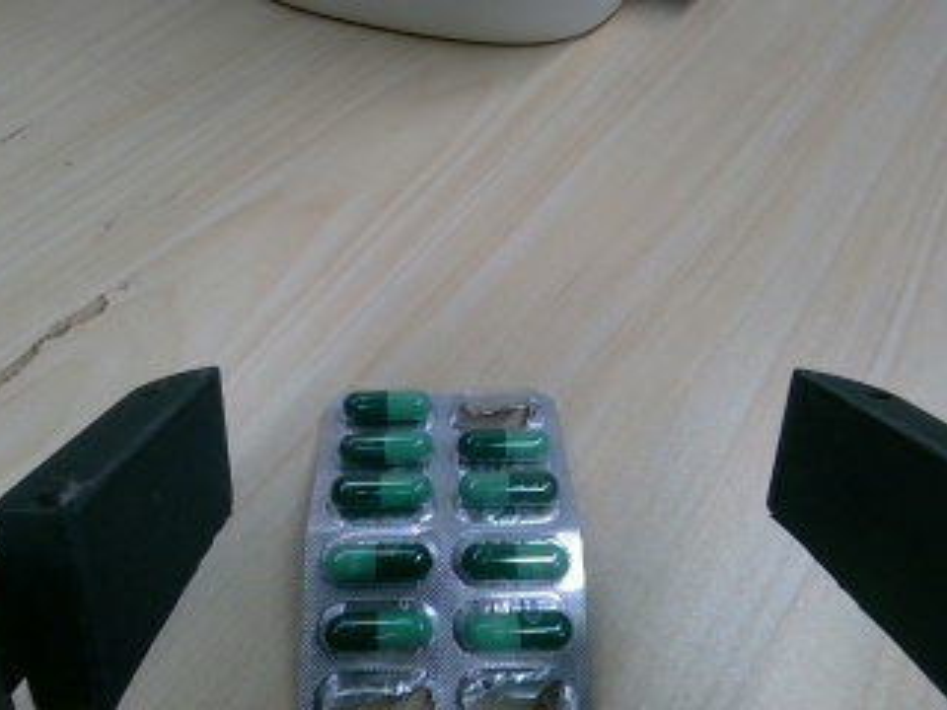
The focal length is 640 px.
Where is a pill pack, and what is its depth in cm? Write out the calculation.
Location: (445, 625)
Edge pixels: (306, 550), (581, 550)
Apparent size = 581 - 306 = 275 px
Actual size ≈ 5.9 cm
Depth = focal length * actual size / apparent size = 640 * 5.9 / 275 = 13.7 cm
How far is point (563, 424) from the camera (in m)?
0.17
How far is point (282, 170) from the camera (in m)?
0.21
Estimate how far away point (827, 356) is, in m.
0.18
